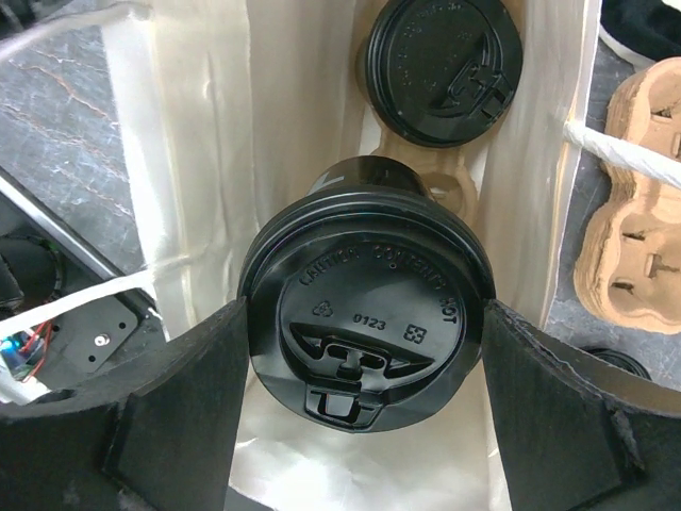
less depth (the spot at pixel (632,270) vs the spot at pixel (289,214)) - the spot at pixel (289,214)
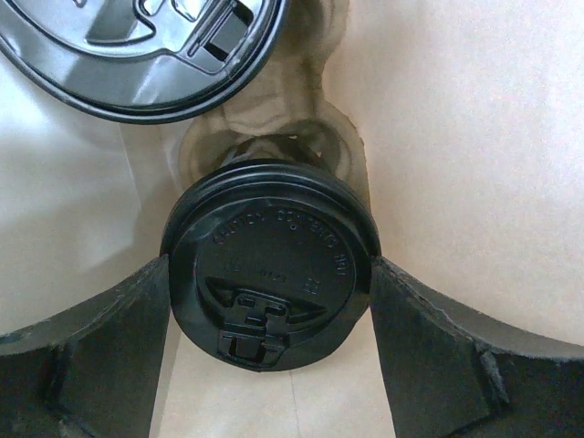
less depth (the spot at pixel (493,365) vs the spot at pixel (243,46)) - the spot at pixel (493,365)
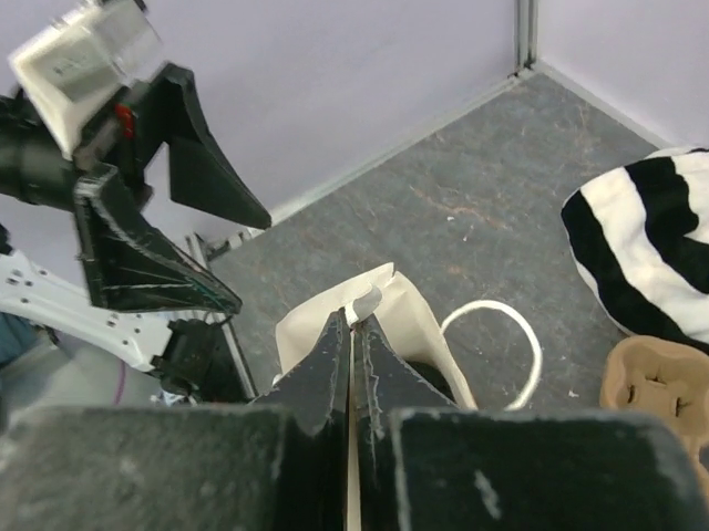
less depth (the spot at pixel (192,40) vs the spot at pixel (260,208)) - the spot at pixel (260,208)
